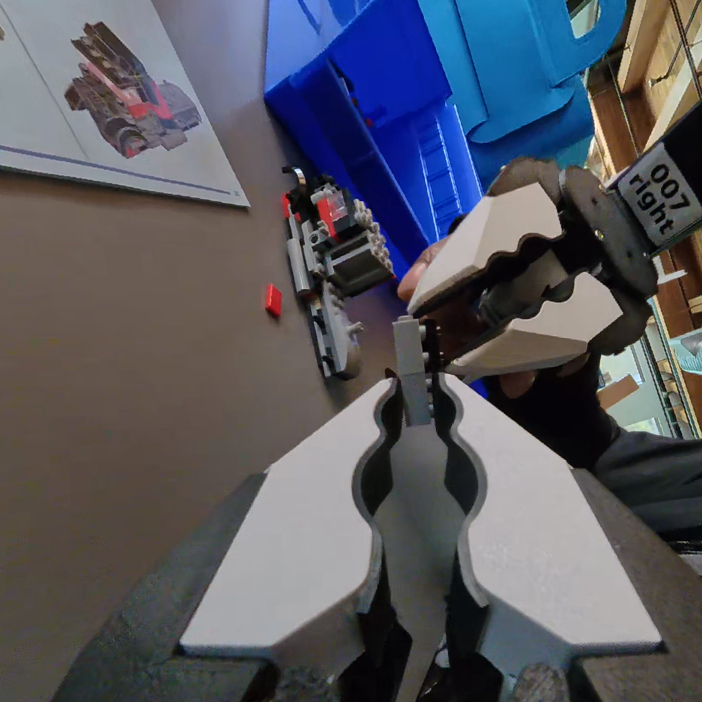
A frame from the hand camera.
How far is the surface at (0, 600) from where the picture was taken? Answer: 10.2 centimeters
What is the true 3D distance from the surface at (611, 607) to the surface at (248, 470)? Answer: 14.6 centimeters
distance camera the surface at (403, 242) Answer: 41.2 centimeters
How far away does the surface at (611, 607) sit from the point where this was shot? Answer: 5.8 centimeters
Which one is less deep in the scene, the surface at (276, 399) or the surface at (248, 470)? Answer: the surface at (248, 470)
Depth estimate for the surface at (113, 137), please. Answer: 19.8 centimeters
